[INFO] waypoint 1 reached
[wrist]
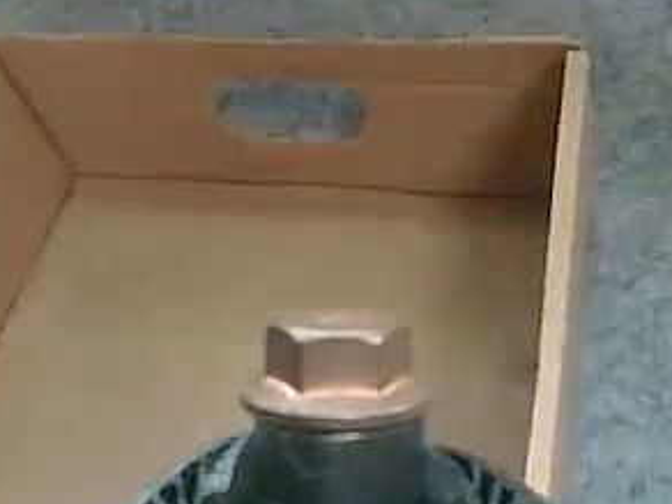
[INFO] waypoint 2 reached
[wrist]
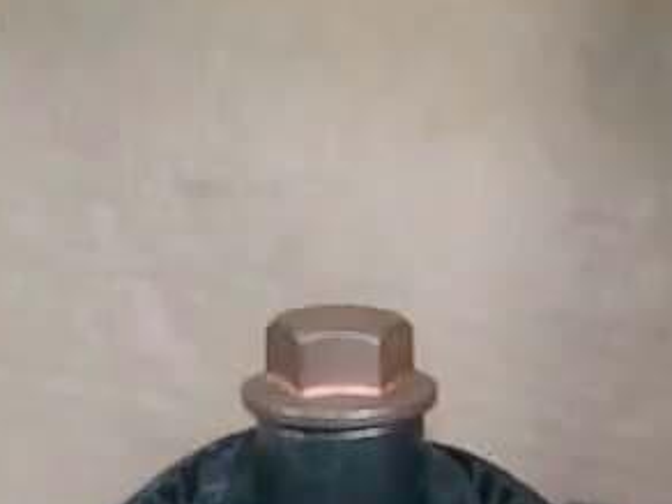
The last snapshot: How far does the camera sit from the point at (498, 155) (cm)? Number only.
17.6

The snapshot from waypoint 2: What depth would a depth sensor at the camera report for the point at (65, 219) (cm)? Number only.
19.2

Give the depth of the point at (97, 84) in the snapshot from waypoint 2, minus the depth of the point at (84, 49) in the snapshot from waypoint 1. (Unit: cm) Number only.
-14.6

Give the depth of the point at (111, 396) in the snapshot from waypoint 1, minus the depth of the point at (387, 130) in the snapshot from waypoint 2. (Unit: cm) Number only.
15.9

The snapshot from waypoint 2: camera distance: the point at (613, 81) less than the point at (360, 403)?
No

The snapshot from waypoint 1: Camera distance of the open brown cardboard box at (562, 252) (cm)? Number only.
24.7

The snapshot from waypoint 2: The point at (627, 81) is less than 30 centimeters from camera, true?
Yes

